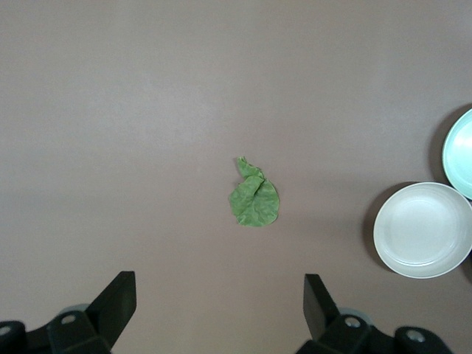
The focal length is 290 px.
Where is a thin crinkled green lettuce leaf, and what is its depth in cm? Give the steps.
Pixel: (254, 202)
Edges: (249, 225), (261, 171)
Size in pixels = √((261 - 249)² + (225 - 171)²) = 55 px
Actual size ≈ 11.8 cm
Depth = focal length × actual size / size in pixels = 290 × 11.8 / 55 = 62.2 cm
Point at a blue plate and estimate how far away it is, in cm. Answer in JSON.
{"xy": [458, 144], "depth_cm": 55.2}
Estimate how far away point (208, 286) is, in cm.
63.4
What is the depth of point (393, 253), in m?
0.584
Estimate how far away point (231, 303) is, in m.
0.636
